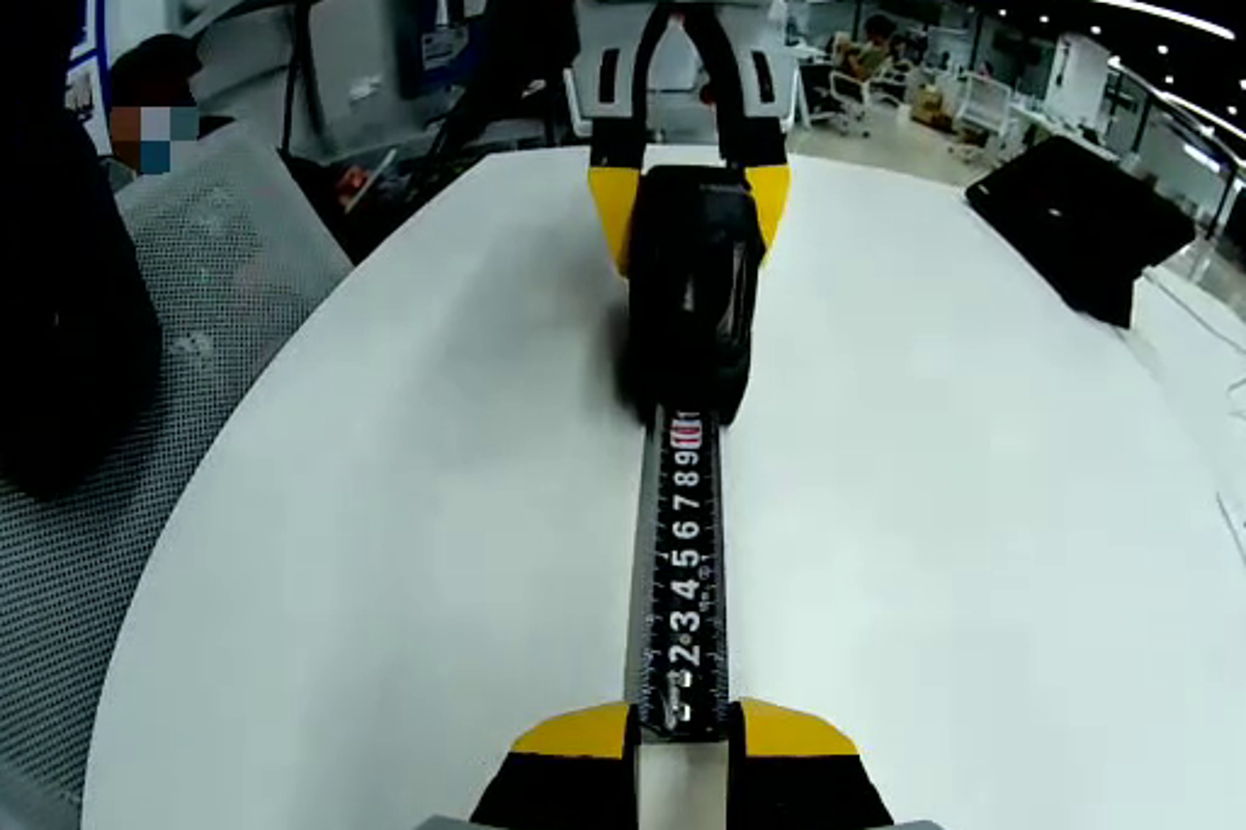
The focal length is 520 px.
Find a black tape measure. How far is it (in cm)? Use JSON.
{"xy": [683, 675], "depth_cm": 12.4}
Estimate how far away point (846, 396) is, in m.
0.220
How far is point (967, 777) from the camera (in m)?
0.113
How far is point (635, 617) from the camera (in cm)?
14.8
